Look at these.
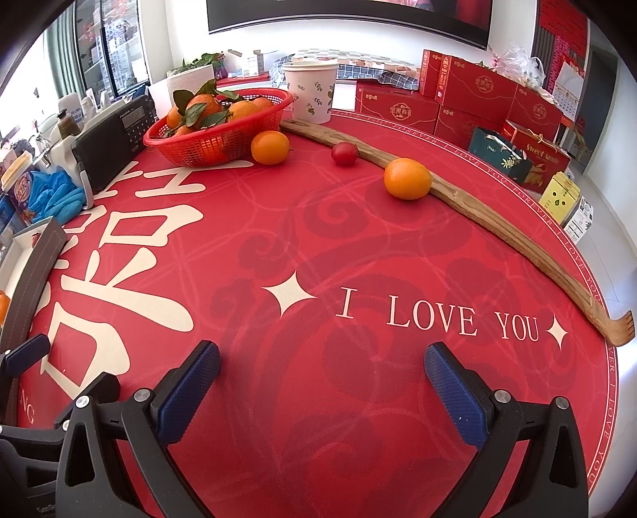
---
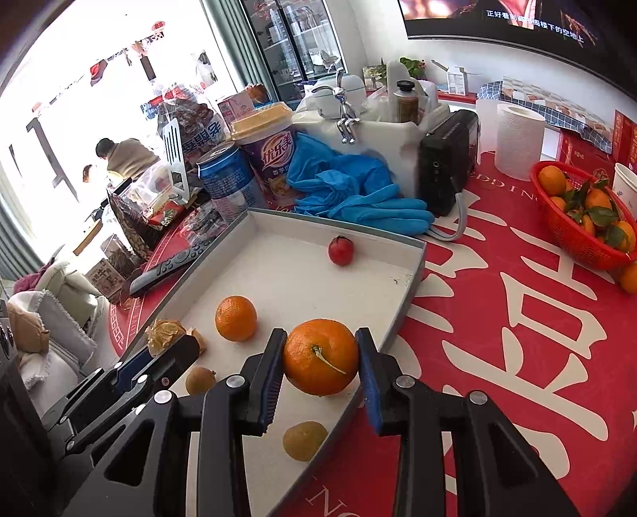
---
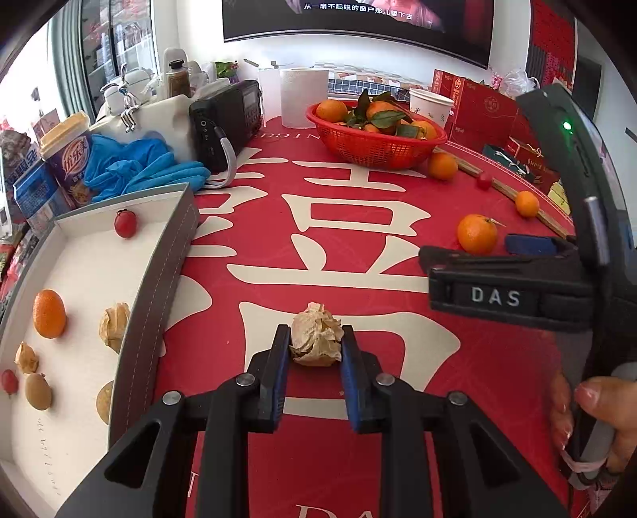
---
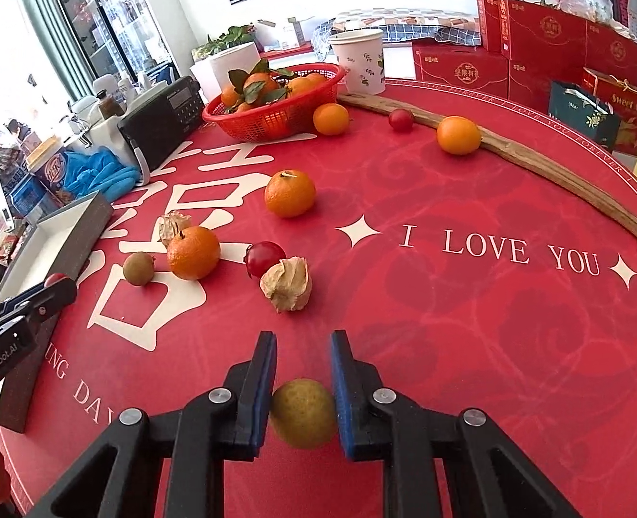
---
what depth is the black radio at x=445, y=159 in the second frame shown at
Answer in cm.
18.4 cm.
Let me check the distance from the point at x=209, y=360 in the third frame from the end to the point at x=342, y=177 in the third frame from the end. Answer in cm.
21.9 cm.
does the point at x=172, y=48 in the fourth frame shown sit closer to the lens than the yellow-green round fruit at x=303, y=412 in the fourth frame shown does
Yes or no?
No.
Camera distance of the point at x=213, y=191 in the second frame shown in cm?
25.8 cm.
